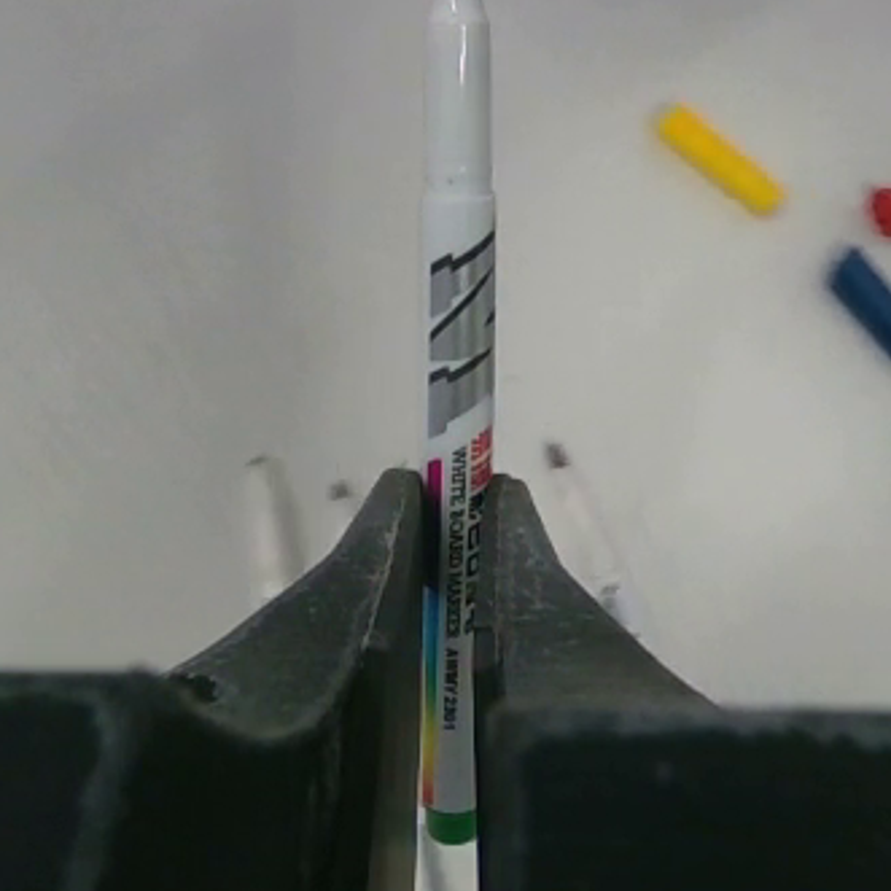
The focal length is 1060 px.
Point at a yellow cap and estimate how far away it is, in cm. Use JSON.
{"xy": [679, 127], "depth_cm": 30.0}
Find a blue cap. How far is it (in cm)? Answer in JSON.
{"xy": [865, 292], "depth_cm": 30.5}
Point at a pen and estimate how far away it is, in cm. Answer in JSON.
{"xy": [458, 33], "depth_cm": 12.8}
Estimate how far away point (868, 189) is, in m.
0.323
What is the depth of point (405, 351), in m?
0.270
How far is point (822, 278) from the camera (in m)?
0.311
